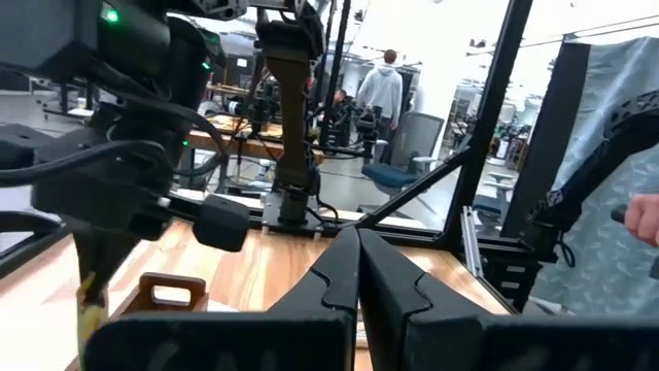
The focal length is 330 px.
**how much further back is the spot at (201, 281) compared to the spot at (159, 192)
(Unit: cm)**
14.9

